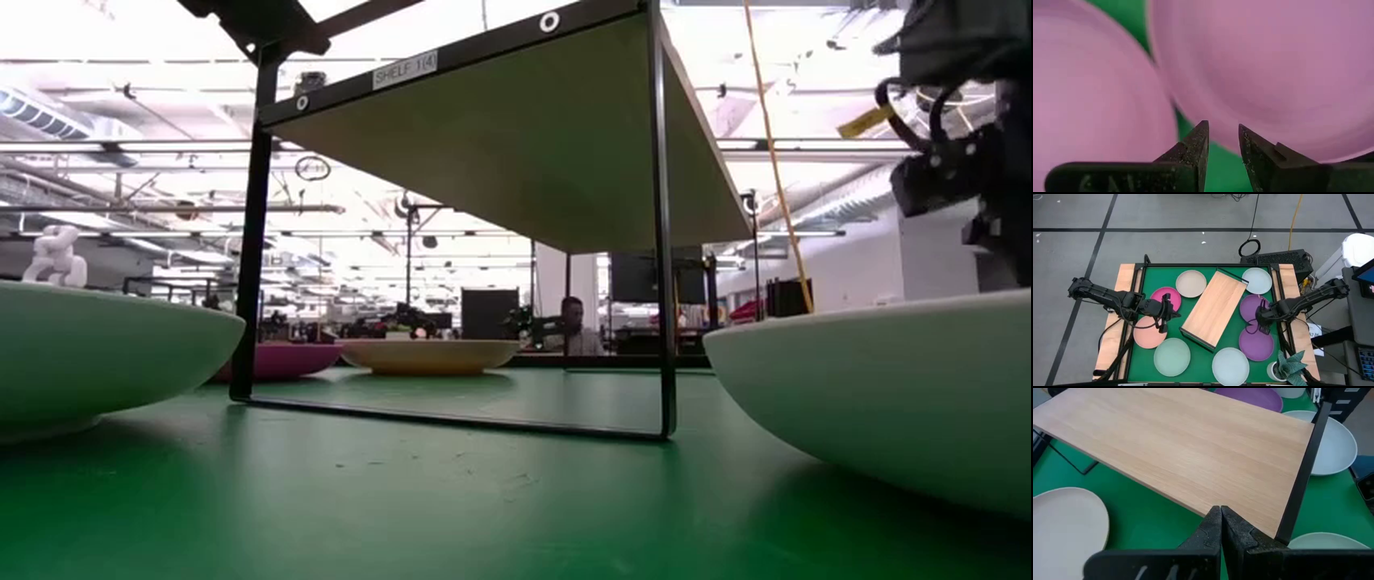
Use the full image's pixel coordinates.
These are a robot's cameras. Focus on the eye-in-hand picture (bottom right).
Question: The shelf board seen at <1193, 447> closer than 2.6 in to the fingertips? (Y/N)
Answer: N

